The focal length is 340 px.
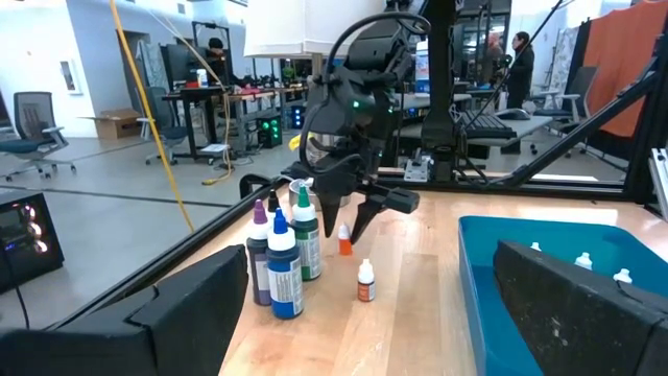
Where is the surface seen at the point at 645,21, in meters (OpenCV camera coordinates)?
(2.873, -1.581, 3.122)

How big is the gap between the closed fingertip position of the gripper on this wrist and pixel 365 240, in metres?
0.412

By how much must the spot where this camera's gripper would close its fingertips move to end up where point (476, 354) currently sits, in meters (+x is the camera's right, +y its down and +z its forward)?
(0.104, 0.114, 0.164)

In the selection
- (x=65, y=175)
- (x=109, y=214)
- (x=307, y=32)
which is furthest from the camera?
(x=65, y=175)

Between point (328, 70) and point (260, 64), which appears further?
point (260, 64)

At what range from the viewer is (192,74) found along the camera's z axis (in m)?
3.645

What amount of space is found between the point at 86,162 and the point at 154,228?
2697 mm

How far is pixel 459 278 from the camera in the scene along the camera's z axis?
1.370 feet

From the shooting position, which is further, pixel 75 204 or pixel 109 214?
pixel 75 204

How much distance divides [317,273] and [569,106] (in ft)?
13.628

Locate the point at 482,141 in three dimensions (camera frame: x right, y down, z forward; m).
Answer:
(0.393, -0.134, 0.907)

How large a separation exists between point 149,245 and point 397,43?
2.229m

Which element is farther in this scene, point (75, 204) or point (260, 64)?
point (260, 64)

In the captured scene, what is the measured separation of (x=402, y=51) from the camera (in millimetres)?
402

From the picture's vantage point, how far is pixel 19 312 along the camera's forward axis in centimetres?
157.0

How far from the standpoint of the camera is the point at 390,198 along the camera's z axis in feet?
1.341

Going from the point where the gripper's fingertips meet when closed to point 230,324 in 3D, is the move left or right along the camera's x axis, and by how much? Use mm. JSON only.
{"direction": "left", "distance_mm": 39}

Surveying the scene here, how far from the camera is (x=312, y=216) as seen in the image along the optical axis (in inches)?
15.67

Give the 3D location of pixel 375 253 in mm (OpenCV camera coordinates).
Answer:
(55, 88, 481)

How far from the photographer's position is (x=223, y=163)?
3761 millimetres

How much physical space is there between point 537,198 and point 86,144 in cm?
598.8

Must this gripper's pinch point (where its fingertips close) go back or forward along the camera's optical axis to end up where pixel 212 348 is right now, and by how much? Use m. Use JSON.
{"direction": "back", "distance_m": 0.028}

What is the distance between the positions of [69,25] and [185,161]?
2.698m

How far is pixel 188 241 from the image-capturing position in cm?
49.1

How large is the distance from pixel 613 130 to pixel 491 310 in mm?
4078

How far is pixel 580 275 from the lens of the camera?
7.7cm

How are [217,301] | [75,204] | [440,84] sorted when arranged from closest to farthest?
[217,301] < [440,84] < [75,204]
